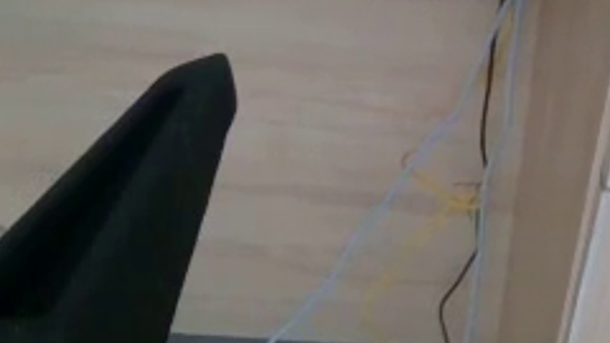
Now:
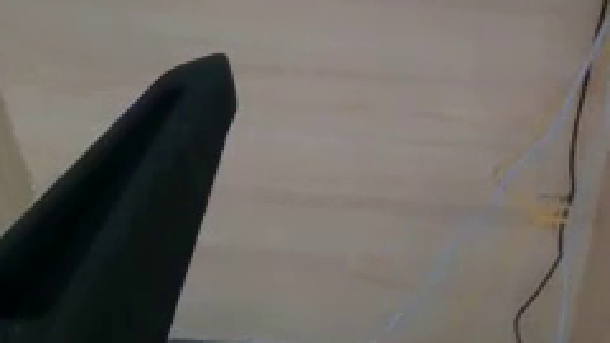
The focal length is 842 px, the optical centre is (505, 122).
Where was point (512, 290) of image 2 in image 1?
[434, 278]
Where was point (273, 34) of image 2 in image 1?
[179, 20]
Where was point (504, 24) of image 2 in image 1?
[406, 10]
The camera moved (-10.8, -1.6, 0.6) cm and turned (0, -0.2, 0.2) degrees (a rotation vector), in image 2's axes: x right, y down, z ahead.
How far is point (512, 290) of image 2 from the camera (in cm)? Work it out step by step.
Same point in image 1: (434, 278)
Lens distortion: small
With the camera's turn undone = (434, 278) rotated by (0, 0.2, -0.2) degrees = (438, 278)
Parallax in x = 438 - 512 = -74 px
Pixels from centre = 438 - 505 = -67 px
Depth = (focal length × move right - pixels from centre × move ahead) / parallax = (842 × (-10.8) - (-67) × 0.6) / (-74) = (-9093.6 - (-40.2)) / (-74) = -9053.4 / (-74) = 122.3 cm
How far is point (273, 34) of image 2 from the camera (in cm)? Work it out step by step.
Same point in image 1: (179, 20)
Lens distortion: small
With the camera's turn undone = (179, 20) rotated by (0, 0.2, -0.2) degrees = (182, 21)
Parallax in x = 182 - 273 = -91 px
Pixels from centre = 182 - 505 = -323 px
Depth = (focal length × move right - pixels from centre × move ahead) / parallax = (842 × (-10.8) - (-323) × 0.6) / (-91) = (-9093.6 - (-193.8)) / (-91) = -8899.8 / (-91) = 97.8 cm
